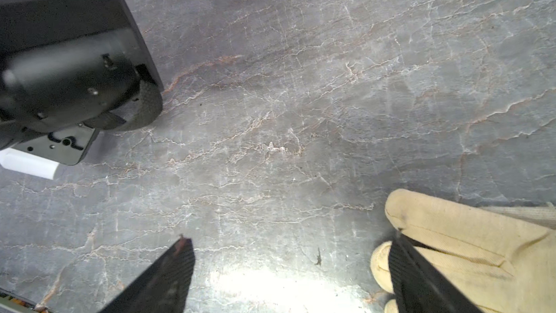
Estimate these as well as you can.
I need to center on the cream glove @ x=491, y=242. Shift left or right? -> Right, no doubt.
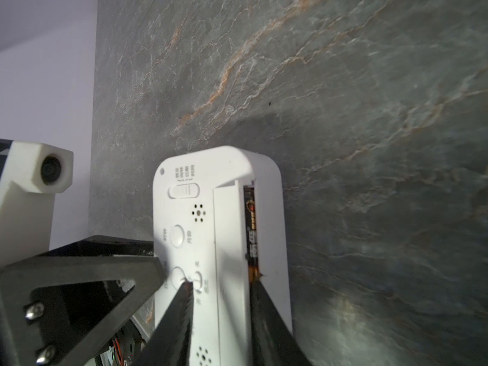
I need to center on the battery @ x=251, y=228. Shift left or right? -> Right, no doubt.
